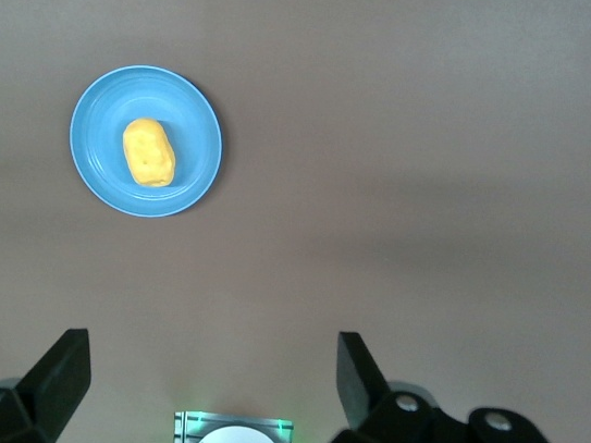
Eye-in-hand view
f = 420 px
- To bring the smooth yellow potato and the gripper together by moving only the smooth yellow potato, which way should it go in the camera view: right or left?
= right
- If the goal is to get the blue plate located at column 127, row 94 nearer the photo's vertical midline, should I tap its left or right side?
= left
